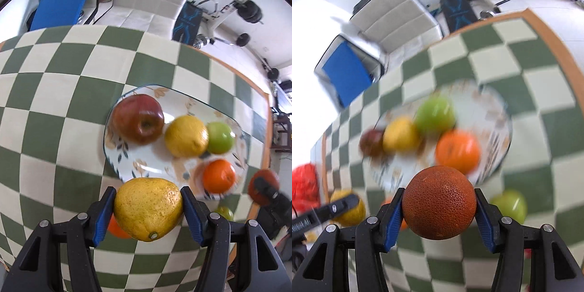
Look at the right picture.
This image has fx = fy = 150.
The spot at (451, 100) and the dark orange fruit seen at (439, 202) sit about 18.1 centimeters from each other.
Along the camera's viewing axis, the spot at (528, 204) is 16.8 centimeters out.
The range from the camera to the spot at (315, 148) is 58.6 centimeters.
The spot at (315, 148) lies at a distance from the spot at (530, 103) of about 88.9 centimeters.
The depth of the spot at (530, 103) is 18.3 centimeters.
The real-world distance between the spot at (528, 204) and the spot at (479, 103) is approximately 16.5 centimeters.
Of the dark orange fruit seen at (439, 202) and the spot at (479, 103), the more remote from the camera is the spot at (479, 103).
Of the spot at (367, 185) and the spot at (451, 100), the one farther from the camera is the spot at (367, 185).
